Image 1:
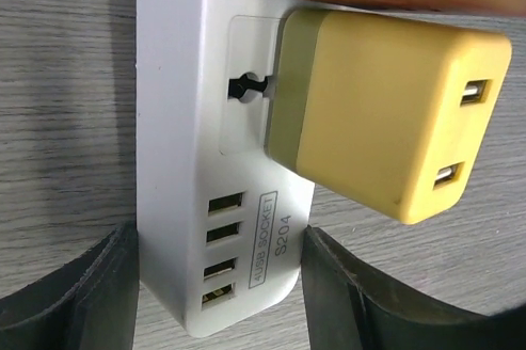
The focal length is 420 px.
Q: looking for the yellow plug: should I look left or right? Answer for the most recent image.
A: right
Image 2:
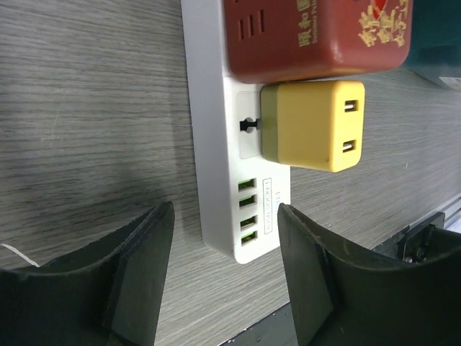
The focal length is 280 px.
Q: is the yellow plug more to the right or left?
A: right
